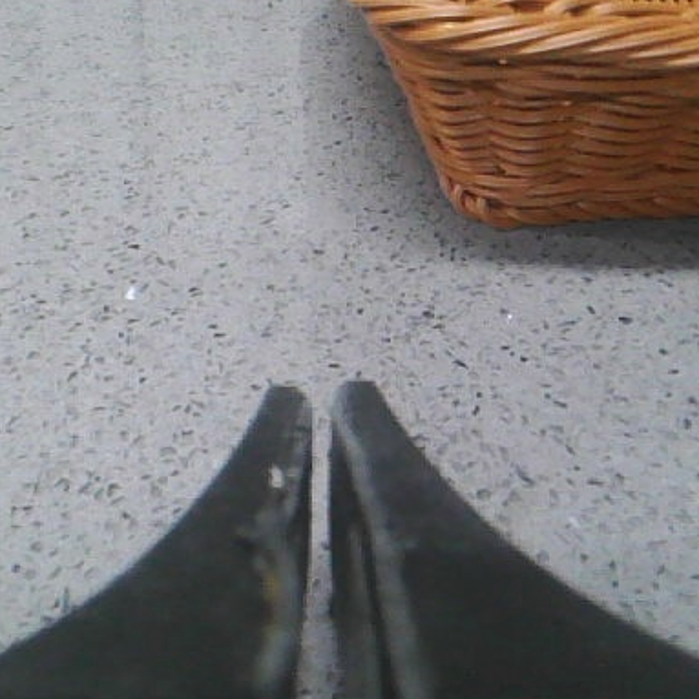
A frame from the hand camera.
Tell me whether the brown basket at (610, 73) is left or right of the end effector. It's right for the brown basket at (610, 73).
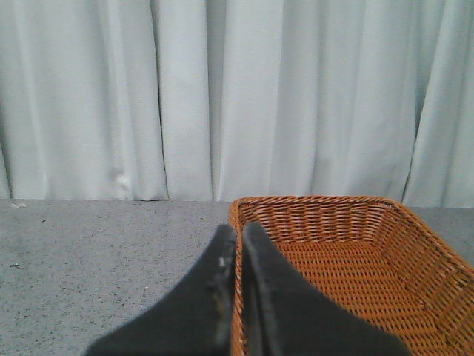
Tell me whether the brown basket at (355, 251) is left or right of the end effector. It's right for the brown basket at (355, 251).
